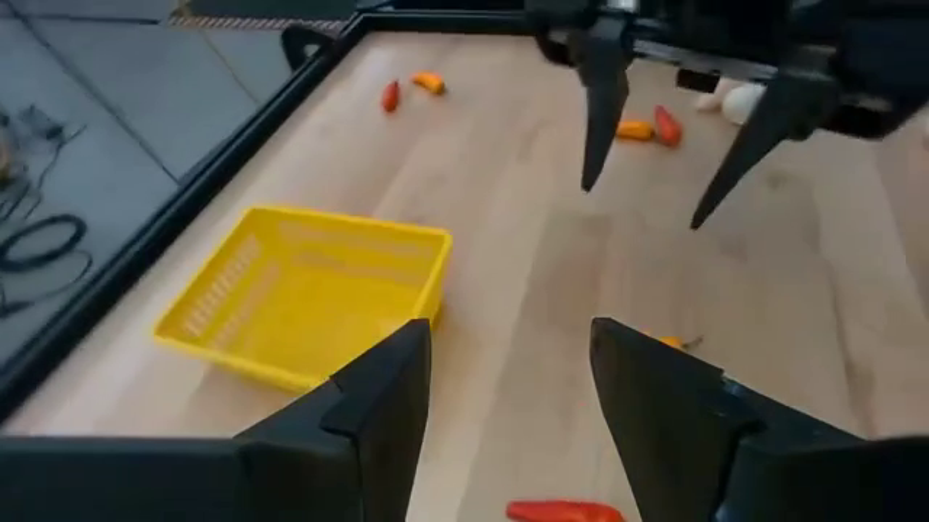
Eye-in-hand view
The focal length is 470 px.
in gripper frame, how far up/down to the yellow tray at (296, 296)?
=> down 82 millimetres
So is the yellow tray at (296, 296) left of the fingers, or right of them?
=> left
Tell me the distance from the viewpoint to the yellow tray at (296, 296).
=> 340 millimetres
